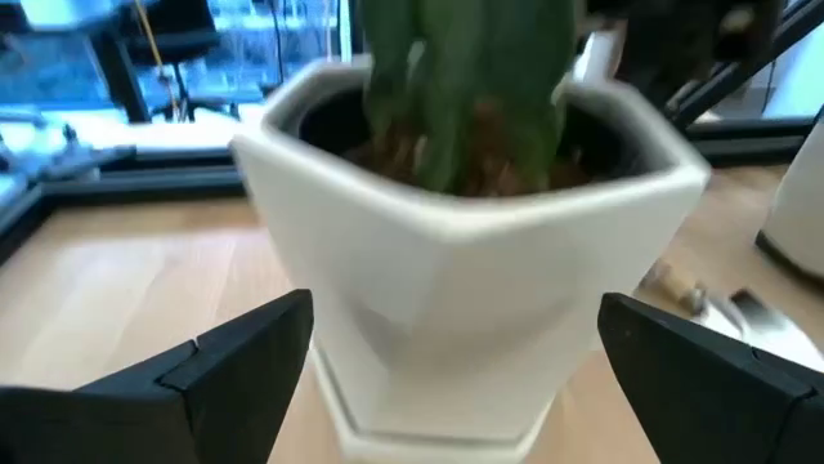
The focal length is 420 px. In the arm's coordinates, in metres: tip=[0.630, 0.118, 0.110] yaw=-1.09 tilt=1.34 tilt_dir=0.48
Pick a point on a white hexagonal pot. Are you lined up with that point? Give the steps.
White hexagonal pot: pixel (458, 282)
Going straight down, the gripper lands at: (452, 340)
Offset right in the picture ~ -0.001 m
Offset up in the picture ~ -0.008 m (measured parallel to the ground, though from here the point appears above the landing spot)
Picture right, in the arm's axes = (cos(yaw), sin(yaw)) = (cos(-1.09), sin(-1.09)) = (0.462, -0.887)
Picture up, in the arm's axes = (-sin(yaw), cos(yaw)) = (0.887, 0.462)
Move = offset right * picture right + offset up * picture up = -0.001 * (0.462, -0.887) + (-0.008) * (0.887, 0.462) = (-0.008, -0.003) m
Target = tip + move = (0.630, 0.118) + (-0.008, -0.003) = (0.622, 0.115) m
Length of the move = sqrt((-0.008)**2 + (-0.003)**2) = 0.009 m
Lined up (within 0.02 m)? 0.009 < 0.02, so yes
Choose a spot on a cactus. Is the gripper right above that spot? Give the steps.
Cactus: pixel (461, 96)
Going straight down, the gripper lands at: (452, 340)
Offset right in the picture ~ 0.002 m
Offset up in the picture ~ 0.039 m
Picture right, in the arm's axes = (cos(yaw), sin(yaw)) = (cos(-1.09), sin(-1.09)) = (0.462, -0.887)
Picture up, in the arm's axes = (-sin(yaw), cos(yaw)) = (0.887, 0.462)
Move = offset right * picture right + offset up * picture up = 0.002 * (0.462, -0.887) + 0.039 * (0.887, 0.462) = (0.036, 0.016) m
Target = tip + move = (0.630, 0.118) + (0.036, 0.016) = (0.666, 0.134) m
Length of the move = sqrt(0.036**2 + 0.016**2) = 0.039 m
Lined up (within 0.02 m)? 0.039 >= 0.02, so no
